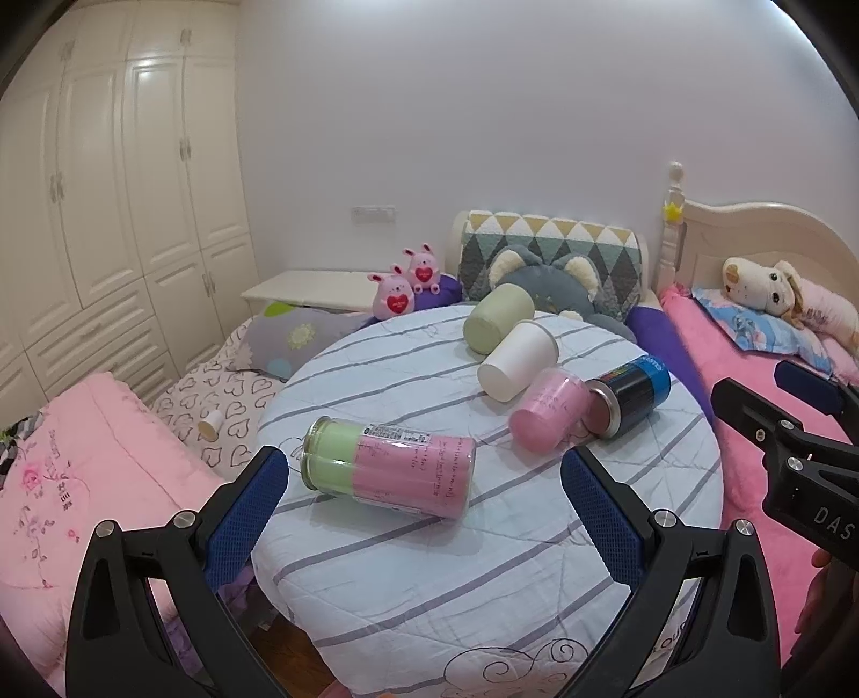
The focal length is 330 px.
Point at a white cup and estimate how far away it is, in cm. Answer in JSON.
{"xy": [516, 363], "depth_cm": 36.3}
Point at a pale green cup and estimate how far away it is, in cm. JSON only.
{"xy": [497, 317], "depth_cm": 45.0}
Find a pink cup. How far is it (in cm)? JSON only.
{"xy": [548, 414], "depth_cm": 28.7}
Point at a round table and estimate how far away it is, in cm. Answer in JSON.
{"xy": [483, 564], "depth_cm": 21.2}
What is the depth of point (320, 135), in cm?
135.2
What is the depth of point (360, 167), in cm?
137.9
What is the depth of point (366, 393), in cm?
40.4
